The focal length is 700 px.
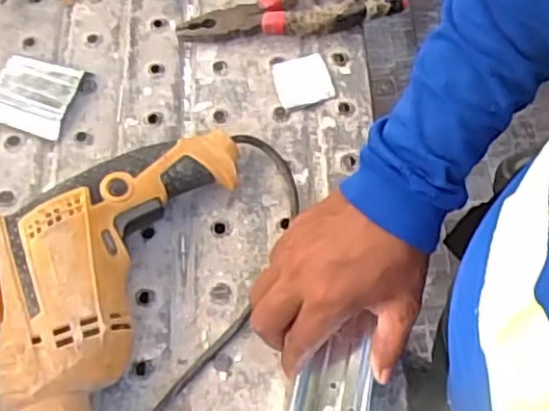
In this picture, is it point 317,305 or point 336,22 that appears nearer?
point 317,305

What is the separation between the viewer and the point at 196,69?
1.981 feet

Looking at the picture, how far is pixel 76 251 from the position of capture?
18.38 inches

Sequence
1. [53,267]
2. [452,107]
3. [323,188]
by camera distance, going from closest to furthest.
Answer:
[452,107] → [53,267] → [323,188]

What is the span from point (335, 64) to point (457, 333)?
28.1 cm

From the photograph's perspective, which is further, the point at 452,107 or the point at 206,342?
the point at 206,342

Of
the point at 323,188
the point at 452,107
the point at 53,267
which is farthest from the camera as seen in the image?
the point at 323,188

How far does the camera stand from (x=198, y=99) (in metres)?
0.59

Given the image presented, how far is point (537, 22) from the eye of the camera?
37.1 cm

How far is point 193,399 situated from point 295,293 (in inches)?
4.81

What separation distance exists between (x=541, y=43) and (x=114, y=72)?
0.36 m

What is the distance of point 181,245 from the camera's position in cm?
53.2

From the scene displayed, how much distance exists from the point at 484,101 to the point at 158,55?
0.32 m

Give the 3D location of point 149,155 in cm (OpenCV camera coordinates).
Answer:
(-8.9, -3.7, 51.7)

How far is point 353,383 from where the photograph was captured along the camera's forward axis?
1.542ft

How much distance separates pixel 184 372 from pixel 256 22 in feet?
0.97

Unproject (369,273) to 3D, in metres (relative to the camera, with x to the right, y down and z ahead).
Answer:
(0.057, 0.040, 0.418)

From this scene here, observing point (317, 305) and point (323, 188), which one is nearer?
point (317, 305)

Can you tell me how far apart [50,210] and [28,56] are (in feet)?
0.62

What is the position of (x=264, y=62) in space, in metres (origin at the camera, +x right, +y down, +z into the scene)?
(-0.008, -0.123, 0.599)

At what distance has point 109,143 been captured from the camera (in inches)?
22.57

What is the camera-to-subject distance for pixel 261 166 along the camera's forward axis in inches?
21.82

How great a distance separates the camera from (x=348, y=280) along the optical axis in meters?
0.42
